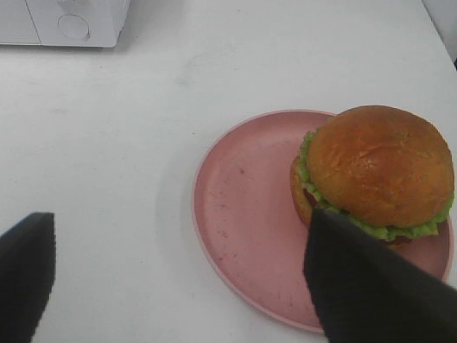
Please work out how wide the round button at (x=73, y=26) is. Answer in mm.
Best guess: 35 mm.

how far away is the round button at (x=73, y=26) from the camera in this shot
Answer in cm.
50.3 cm or so.

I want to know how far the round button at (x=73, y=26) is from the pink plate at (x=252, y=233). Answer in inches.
It comes to 12.2 in.

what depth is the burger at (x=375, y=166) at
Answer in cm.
Looks like 30.7 cm.

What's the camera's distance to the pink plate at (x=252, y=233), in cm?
I'd estimate 37.5 cm.

